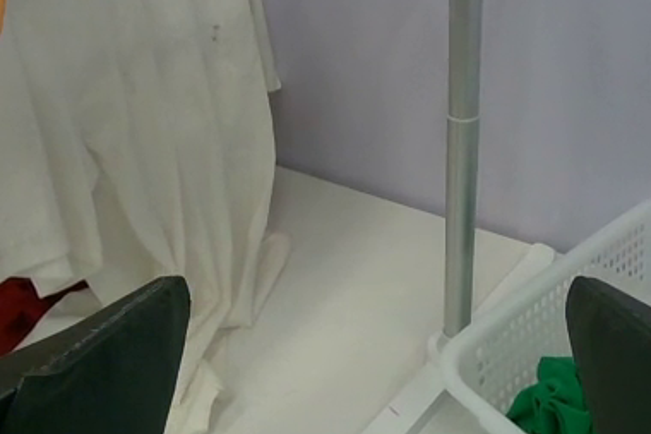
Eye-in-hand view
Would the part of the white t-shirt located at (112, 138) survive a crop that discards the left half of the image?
No
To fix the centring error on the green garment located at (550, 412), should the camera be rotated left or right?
Right
